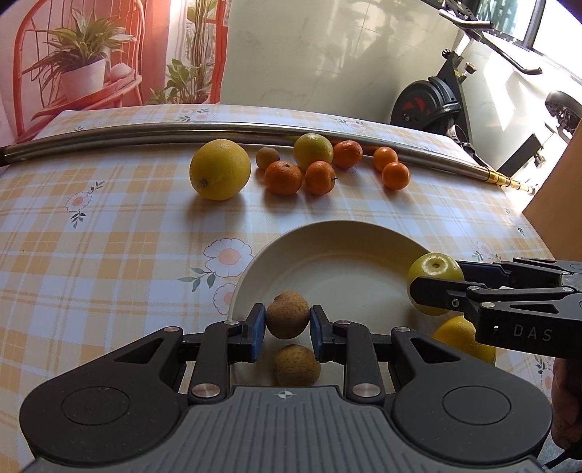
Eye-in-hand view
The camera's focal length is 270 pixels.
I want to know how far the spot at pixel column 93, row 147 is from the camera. Roughly 0.273 meters.
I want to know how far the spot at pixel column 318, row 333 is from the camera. Roughly 0.111 meters.
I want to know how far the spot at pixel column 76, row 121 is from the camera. Roughly 0.334 meters.
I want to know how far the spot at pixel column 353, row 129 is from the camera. Roughly 0.437 meters.
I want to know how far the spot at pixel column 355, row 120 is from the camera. Roughly 0.475 meters.
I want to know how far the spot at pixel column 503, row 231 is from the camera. Roughly 0.328 meters.
